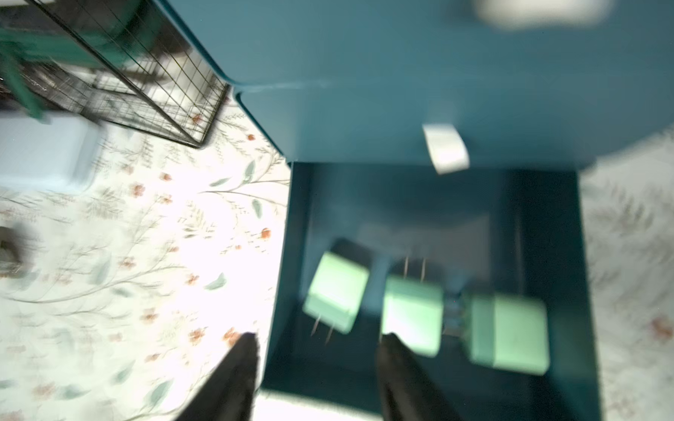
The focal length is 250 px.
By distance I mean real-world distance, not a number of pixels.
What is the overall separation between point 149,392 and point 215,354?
0.07 metres

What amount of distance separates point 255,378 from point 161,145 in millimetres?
314

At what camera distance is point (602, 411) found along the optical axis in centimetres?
14.1

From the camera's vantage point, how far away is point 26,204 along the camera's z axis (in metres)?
0.30

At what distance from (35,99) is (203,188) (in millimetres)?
196

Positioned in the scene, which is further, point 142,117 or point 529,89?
point 142,117

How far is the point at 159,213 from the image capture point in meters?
0.27

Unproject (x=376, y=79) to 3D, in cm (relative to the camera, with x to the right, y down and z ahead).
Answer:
(1.4, -4.5, 9.3)

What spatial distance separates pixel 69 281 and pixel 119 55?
0.808 feet

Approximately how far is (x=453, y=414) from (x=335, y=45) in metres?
0.10

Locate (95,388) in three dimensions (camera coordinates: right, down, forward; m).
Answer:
(-0.239, 0.164, 0.241)

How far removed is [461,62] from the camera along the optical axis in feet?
0.27

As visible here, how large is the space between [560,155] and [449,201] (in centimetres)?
9.8

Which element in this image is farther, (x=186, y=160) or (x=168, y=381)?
(x=186, y=160)

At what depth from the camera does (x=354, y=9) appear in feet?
0.22

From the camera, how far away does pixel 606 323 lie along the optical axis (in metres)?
0.20

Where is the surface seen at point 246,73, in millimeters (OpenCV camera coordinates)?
(-36, -50, 96)

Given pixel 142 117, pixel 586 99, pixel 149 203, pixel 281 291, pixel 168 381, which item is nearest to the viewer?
pixel 586 99

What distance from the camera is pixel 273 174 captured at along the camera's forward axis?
264 millimetres

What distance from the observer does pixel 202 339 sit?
9.32 inches

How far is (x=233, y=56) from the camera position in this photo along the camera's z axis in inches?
3.47

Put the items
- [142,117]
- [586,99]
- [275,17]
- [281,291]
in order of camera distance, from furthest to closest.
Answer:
[142,117] > [281,291] > [586,99] > [275,17]

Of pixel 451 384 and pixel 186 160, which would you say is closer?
pixel 451 384
